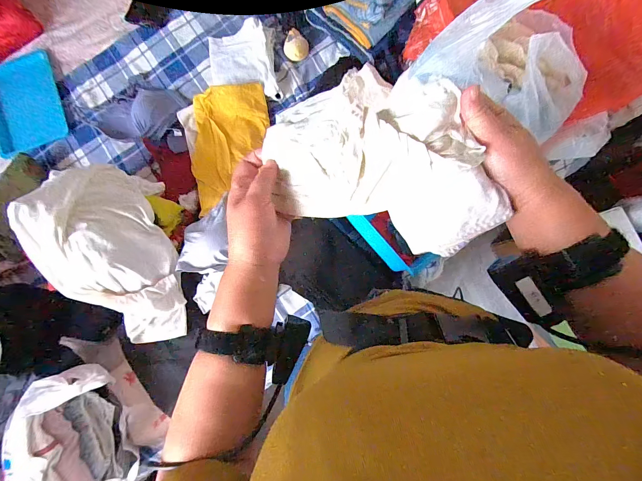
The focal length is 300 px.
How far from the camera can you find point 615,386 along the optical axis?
0.571ft

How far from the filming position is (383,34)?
2.406 ft

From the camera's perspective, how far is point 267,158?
0.317m

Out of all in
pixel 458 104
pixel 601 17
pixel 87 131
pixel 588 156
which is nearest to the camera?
pixel 458 104

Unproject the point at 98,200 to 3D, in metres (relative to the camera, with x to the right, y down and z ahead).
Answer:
(-0.425, -0.076, 0.577)

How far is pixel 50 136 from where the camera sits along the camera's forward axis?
0.820m

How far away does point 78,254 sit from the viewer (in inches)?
21.16

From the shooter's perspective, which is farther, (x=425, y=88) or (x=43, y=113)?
(x=43, y=113)

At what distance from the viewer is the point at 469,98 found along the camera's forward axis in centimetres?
25.8

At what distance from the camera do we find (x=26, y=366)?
30.95 inches

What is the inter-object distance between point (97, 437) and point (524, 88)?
105.4 cm

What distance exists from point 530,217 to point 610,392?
14.9cm

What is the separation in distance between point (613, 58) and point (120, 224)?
996 mm

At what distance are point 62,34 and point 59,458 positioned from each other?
1092 millimetres

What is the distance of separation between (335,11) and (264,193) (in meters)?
0.673

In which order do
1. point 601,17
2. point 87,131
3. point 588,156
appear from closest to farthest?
point 601,17, point 588,156, point 87,131

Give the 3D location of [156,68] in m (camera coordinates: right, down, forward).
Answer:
(-0.456, -0.477, 0.837)

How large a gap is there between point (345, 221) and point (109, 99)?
735 millimetres

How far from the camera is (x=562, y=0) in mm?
617

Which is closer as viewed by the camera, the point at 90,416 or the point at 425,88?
the point at 425,88

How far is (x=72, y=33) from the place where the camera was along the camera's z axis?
0.877 metres

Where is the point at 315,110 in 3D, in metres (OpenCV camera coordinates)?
(-0.005, -0.131, 0.305)

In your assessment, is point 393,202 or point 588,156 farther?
point 588,156
